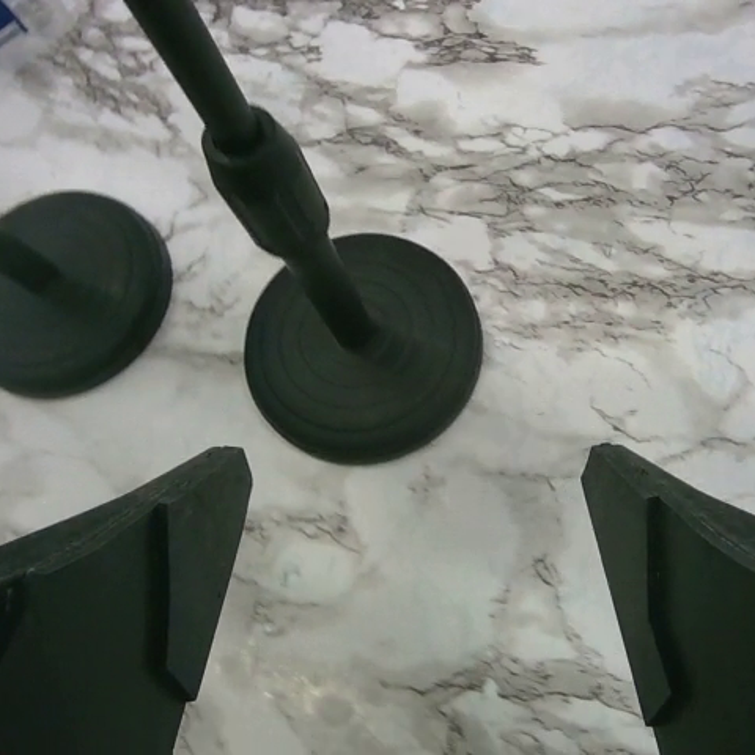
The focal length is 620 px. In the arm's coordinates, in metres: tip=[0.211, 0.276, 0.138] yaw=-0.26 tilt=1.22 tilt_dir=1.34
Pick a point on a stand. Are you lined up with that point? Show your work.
Stand: at (62, 287)
Spot straight below the gripper: (458, 523)
Error right in the image ~ -0.190 m
Error up in the image ~ 0.115 m
Image right, in the arm's axes = (cos(yaw), sin(yaw)) = (cos(-0.26), sin(-0.26)) = (0.966, -0.257)
Image up, in the arm's axes = (-sin(yaw), cos(yaw)) = (0.257, 0.966)
Move = error right * image right + error up * image up = -0.190 * (0.966, -0.257) + 0.115 * (0.257, 0.966) = (-0.154, 0.160) m
Target = tip + move = (0.211, 0.276) + (-0.154, 0.160) = (0.057, 0.436) m
Distance to move = sqrt((-0.154)**2 + 0.160**2) = 0.222 m
Lined up (within 0.02 m)? 0.222 >= 0.02, so no
